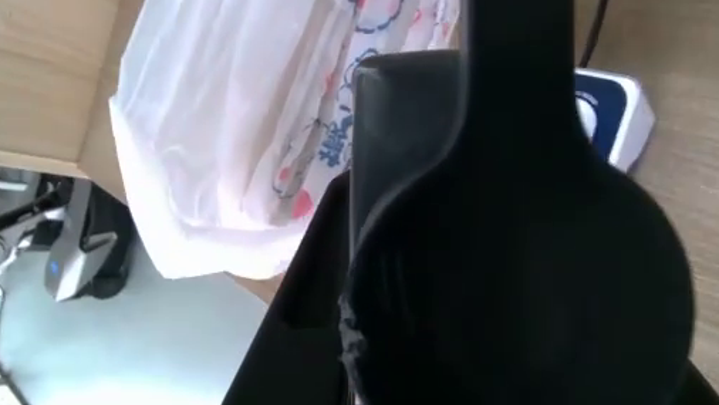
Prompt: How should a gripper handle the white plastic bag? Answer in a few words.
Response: Pinch a loose fold and lift gently.

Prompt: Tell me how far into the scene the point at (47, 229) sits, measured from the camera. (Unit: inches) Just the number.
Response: 76.0

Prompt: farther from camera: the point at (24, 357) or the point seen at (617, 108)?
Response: point at (24, 357)

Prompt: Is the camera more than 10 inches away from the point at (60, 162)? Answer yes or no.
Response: Yes

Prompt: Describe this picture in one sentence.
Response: A large black gripper part fills much of the view above a wooden surface, with a white plastic bag printed in red and blue beside it and a pale floor at the lower left.

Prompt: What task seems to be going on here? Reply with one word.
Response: Unclear

